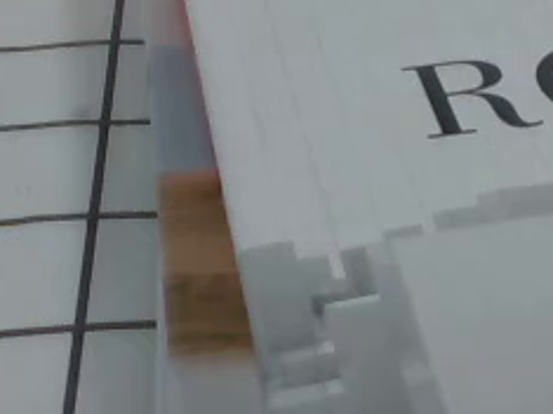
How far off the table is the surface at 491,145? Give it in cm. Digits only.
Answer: 4.9
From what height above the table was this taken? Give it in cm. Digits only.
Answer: 22.2
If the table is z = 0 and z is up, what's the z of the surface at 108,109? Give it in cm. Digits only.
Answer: 0.0
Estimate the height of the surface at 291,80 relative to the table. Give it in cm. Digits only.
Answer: 4.8
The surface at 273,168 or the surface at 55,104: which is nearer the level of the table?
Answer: surface at 55,104
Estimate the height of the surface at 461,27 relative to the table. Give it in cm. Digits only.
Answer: 4.8
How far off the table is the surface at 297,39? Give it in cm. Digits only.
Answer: 4.7
